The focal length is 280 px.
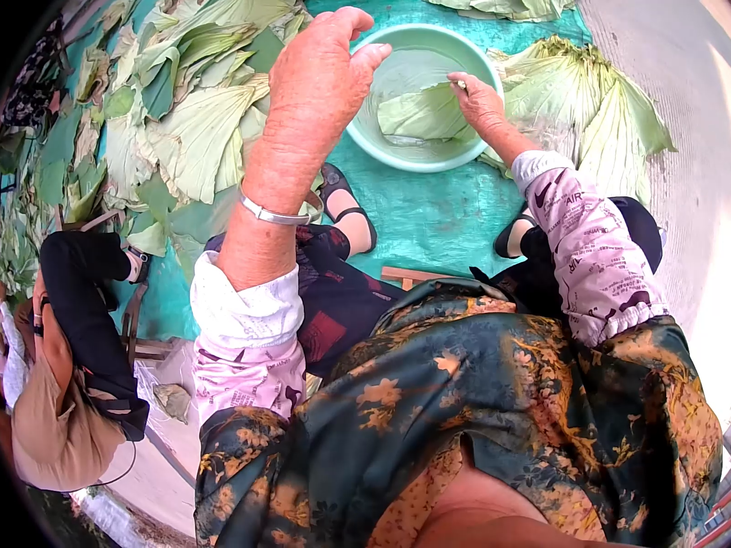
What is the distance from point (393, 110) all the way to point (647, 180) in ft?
2.949

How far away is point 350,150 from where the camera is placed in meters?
0.607

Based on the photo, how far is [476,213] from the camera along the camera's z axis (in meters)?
0.636

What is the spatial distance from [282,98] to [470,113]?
32.9 cm

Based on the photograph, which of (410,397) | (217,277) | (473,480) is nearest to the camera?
(473,480)

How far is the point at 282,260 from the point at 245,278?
32mm

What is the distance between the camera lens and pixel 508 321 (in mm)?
229

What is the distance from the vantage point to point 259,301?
0.195m

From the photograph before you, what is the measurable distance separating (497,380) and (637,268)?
16.8cm

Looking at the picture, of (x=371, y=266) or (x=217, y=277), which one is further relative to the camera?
(x=371, y=266)

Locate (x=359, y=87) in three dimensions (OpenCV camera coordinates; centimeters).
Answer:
(-0.7, -11.9, 15.2)

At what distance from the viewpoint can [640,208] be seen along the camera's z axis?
8.29 inches

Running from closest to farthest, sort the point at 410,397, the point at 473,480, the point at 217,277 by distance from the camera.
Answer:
1. the point at 473,480
2. the point at 217,277
3. the point at 410,397

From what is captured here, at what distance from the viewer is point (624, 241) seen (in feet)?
0.573

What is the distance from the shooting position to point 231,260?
0.187 meters

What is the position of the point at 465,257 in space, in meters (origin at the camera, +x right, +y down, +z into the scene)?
(0.246, -0.042, 0.661)

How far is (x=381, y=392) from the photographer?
0.221 metres

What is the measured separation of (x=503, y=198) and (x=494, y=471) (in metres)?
0.644

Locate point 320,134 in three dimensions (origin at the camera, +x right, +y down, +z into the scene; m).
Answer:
(-0.028, -0.082, 0.150)

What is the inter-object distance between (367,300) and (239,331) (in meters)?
0.211

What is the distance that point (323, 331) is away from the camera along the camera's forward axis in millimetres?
336

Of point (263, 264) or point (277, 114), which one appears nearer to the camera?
point (277, 114)

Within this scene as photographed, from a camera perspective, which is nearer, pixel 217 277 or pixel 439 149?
pixel 217 277
